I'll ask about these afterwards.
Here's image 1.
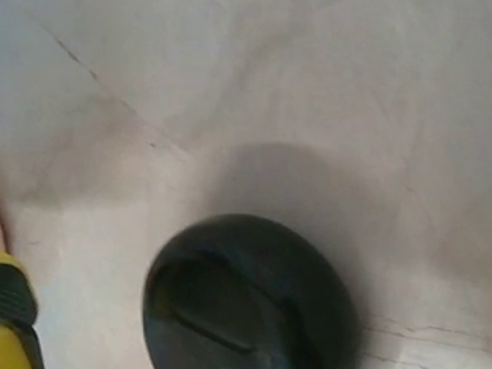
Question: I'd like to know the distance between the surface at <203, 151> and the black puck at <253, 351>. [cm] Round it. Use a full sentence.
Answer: From the surface at <203, 151> to the black puck at <253, 351> it is 5cm.

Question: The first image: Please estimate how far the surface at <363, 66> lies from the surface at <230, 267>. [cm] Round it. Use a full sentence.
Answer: The Euclidean distance from the surface at <363, 66> to the surface at <230, 267> measures 4cm.

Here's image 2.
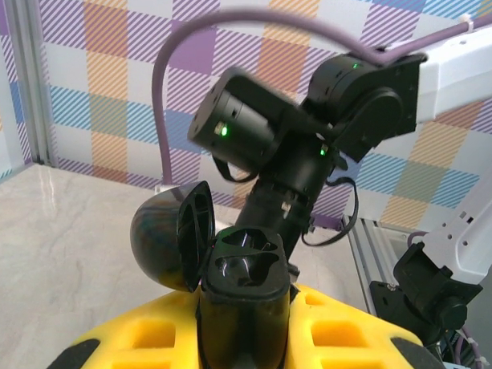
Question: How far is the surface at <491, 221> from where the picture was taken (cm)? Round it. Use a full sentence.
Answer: By my estimate, the surface at <491, 221> is 34cm from the camera.

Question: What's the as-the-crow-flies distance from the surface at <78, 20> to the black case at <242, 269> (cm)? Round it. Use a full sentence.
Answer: distance from the surface at <78, 20> to the black case at <242, 269> is roughly 72cm

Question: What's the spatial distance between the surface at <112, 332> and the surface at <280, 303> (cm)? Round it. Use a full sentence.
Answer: Taking depth into account, the surface at <112, 332> and the surface at <280, 303> are 3cm apart.

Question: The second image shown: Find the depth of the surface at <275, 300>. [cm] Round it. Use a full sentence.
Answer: The distance from the camera to the surface at <275, 300> comes out to 6cm.

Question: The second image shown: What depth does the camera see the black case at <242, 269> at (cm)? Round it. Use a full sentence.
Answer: The camera sees the black case at <242, 269> at a depth of 8cm.

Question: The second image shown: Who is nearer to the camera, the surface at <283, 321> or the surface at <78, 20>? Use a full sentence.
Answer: From the camera's viewpoint, the closer of the surface at <283, 321> and the surface at <78, 20> is the surface at <283, 321>.

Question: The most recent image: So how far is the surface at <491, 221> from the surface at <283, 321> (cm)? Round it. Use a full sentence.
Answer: The distance from the surface at <491, 221> to the surface at <283, 321> is 38cm.

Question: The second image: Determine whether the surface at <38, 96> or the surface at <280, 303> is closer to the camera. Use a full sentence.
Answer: Of the surface at <38, 96> and the surface at <280, 303>, the one in front from the camera's view is the surface at <280, 303>.

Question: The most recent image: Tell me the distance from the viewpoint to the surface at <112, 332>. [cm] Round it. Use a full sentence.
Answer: The depth at the surface at <112, 332> is 6cm.

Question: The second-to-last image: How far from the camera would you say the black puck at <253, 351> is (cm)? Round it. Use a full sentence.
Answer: The image puts the black puck at <253, 351> at a depth of 10cm.

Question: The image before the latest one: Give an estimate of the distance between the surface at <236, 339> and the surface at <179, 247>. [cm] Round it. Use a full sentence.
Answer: In the real scene, the surface at <236, 339> and the surface at <179, 247> are separated by 2cm, point to point.

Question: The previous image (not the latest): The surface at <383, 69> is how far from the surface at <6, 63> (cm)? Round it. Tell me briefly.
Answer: Straight-line distance, the surface at <6, 63> to the surface at <383, 69>: 11cm.

